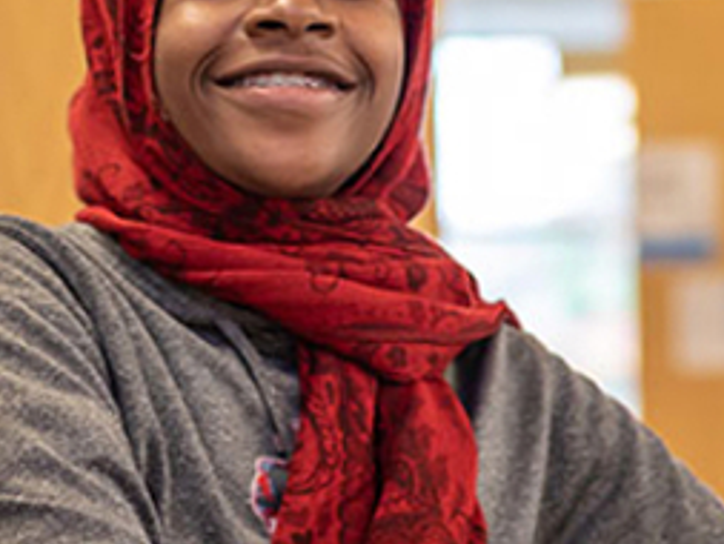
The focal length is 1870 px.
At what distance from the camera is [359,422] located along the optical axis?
1.46m

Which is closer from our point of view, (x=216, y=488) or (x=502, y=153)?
(x=216, y=488)

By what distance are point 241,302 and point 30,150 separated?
1041 millimetres

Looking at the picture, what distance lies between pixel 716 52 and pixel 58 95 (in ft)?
11.4

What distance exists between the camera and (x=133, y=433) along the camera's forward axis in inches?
54.0

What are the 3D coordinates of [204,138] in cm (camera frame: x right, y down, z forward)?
(-13, -11, 156)

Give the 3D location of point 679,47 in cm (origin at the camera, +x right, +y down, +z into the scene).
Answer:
(95, -67, 561)

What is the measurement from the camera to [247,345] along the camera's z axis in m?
1.49

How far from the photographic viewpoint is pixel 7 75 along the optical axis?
247 cm

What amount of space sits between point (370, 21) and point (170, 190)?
0.73 ft

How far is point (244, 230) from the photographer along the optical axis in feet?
5.12

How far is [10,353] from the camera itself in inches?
51.1

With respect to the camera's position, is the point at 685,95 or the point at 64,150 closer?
the point at 64,150

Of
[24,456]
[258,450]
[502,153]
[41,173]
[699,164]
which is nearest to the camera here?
[24,456]

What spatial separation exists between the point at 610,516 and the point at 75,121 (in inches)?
23.3

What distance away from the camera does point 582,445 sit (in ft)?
5.39

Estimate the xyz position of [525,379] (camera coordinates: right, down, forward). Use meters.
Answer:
(0.14, 0.09, 1.66)

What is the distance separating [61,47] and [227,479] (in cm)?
119

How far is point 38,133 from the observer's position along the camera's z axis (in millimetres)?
2464

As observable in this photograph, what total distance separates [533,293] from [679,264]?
4.10m

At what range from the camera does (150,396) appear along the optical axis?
55.4 inches

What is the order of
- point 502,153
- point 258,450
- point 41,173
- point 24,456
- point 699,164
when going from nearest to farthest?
point 24,456, point 258,450, point 41,173, point 699,164, point 502,153

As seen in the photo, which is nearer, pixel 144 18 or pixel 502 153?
pixel 144 18
